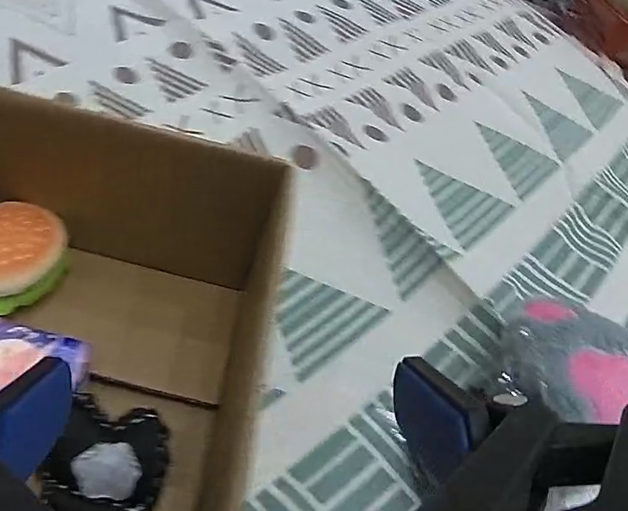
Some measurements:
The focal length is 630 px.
(1) Find the distance between pixel (164, 446) and pixel (401, 322). Use cm.
Solution: ~15.6 cm
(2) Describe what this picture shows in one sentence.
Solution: A gripper with blue-padded fingers is over a patterned cloth, with a grey and pink fuzzy item at the right and an open cardboard box at the left holding a toy burger, a purple packet and a black item with a grey patch.
(3) How far does the burger toy at (9, 258) lie from the point of view of this shot (cm)?
Solution: ~26.1 cm
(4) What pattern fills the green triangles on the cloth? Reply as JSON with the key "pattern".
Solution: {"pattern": "stripes"}
(5) Find which of pixel (401, 322) and the cardboard box at (272, 246) lies farther from the camera.
Solution: pixel (401, 322)
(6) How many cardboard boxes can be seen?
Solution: One
